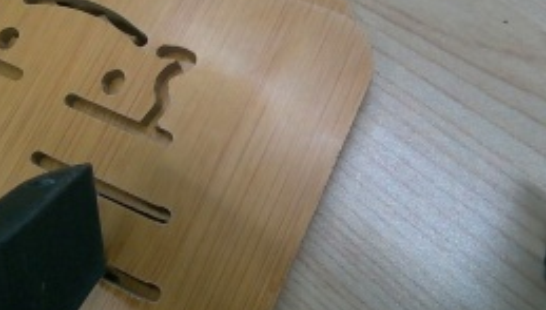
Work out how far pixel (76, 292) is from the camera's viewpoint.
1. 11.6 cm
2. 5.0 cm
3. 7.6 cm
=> 3.
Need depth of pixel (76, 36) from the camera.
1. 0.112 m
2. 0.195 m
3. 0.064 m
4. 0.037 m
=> 1.
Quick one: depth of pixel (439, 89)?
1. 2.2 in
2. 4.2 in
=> 2.
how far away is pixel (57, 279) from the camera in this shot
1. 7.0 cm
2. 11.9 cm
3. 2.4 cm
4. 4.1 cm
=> 1.
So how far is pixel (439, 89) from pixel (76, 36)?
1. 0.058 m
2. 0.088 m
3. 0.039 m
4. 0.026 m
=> 2.
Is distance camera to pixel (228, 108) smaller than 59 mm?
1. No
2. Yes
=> 1.
